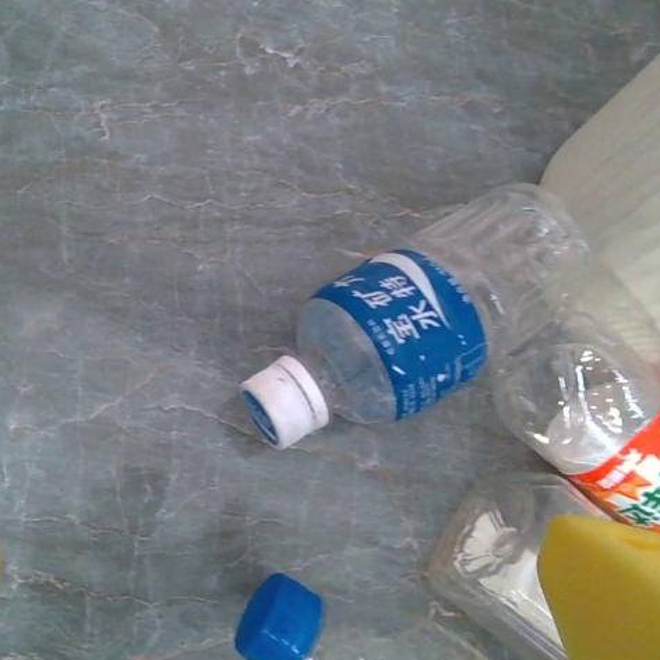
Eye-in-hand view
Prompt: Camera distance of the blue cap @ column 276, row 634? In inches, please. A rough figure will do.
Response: 7 in

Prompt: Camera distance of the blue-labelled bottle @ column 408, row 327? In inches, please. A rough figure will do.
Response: 8 in

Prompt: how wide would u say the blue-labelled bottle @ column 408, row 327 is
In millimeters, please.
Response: 61 mm

